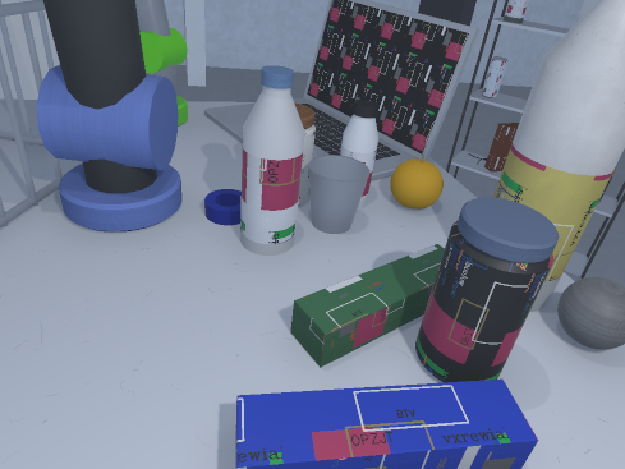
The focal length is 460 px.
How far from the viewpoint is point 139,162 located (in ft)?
1.584

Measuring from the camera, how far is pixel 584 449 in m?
0.341

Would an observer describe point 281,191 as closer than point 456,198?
Yes

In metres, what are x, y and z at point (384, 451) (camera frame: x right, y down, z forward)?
(0.044, 0.132, 0.283)

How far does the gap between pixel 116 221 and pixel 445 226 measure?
1.287 ft

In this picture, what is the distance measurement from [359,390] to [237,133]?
53.0 centimetres

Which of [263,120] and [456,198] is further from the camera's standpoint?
[456,198]

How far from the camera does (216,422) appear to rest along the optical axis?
13.02 inches

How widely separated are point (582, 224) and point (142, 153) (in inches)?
16.86

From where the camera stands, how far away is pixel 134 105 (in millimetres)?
450

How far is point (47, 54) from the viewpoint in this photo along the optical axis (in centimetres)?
57.9

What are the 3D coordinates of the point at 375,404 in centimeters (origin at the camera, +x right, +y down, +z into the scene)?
(4.2, 11.4, 31.0)

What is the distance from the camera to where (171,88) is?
509 millimetres

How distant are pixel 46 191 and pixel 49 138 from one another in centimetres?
10.5

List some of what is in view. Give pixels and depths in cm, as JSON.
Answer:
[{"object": "laptop", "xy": [380, 70], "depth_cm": 78.2}, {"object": "bottle", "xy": [271, 166], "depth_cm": 44.0}, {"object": "jar", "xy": [485, 289], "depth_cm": 31.6}]

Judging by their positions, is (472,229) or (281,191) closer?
(472,229)

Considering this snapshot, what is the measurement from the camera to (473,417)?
1.014ft

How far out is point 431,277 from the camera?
1.414 feet
